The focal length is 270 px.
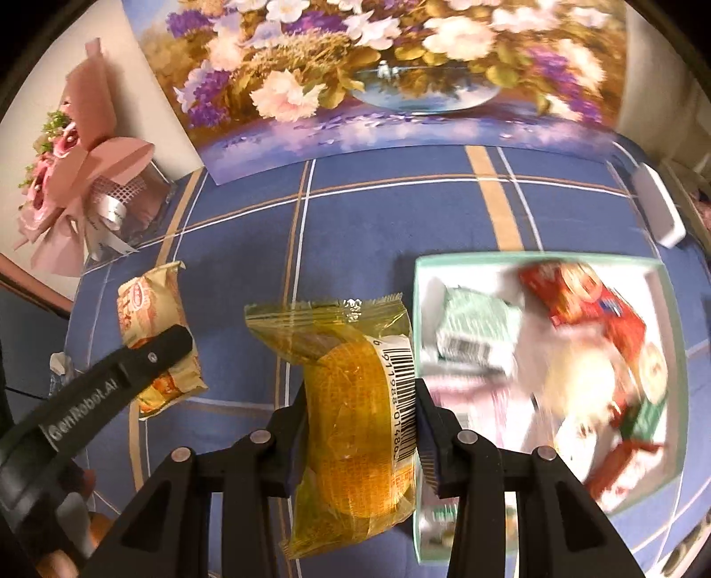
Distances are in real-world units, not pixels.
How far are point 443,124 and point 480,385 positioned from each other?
28.4 centimetres

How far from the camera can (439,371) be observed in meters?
0.18

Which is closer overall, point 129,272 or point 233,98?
point 233,98

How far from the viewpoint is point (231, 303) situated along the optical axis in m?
0.26

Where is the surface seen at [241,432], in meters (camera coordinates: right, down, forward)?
(-0.108, 0.109, 0.215)

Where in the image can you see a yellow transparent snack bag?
(351, 427)

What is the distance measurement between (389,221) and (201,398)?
259 mm

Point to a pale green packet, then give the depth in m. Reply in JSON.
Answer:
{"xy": [480, 329], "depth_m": 0.175}

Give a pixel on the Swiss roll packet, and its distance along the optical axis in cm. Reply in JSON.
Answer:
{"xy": [151, 311], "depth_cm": 12.3}

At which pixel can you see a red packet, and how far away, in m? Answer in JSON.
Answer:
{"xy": [582, 303], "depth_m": 0.144}

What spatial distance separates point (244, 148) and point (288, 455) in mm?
363

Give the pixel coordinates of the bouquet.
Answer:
(80, 178)

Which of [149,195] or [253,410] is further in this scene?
[149,195]

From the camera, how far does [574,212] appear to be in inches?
8.59

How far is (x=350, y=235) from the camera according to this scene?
0.847 feet

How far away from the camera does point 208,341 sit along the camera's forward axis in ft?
0.83

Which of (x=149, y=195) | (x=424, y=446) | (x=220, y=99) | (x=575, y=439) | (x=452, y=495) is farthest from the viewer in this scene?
(x=149, y=195)

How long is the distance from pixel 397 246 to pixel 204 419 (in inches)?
10.01

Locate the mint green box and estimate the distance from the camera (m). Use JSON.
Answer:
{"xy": [420, 285], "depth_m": 0.211}

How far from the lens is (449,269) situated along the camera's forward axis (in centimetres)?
21.0

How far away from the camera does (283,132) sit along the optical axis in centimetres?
27.4

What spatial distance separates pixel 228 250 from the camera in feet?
0.94

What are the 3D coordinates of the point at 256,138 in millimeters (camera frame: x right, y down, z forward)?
(-132, -222, 278)
